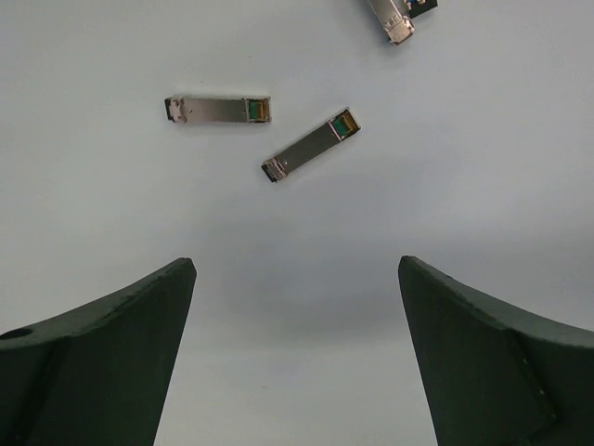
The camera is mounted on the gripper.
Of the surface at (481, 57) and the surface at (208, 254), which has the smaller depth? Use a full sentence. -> Comparing the surface at (481, 57) and the surface at (208, 254), the smaller distance from the camera belongs to the surface at (481, 57).
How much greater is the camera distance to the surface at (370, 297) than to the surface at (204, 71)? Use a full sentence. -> The difference in camera distance, the surface at (370, 297) minus the surface at (204, 71), is 5.0 centimetres.
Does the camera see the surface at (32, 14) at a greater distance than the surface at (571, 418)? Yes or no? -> Yes
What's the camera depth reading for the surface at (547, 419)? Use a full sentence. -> The surface at (547, 419) sits 6.4 centimetres from the camera.
